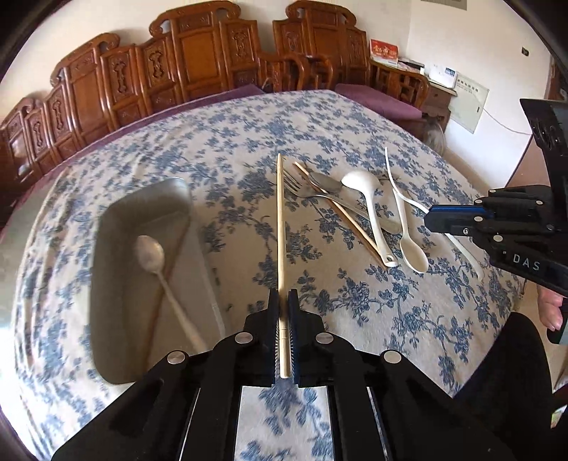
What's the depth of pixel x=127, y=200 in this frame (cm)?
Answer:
I'd estimate 21.4 cm.
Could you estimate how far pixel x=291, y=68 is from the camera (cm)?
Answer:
Its depth is about 71.5 cm.
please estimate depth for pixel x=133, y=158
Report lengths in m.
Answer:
0.370 m from the camera.
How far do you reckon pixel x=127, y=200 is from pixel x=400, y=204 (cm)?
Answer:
Estimated: 36.2 cm.
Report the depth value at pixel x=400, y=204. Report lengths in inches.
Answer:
Maybe 10.9 in.
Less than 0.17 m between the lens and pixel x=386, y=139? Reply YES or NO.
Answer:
NO.
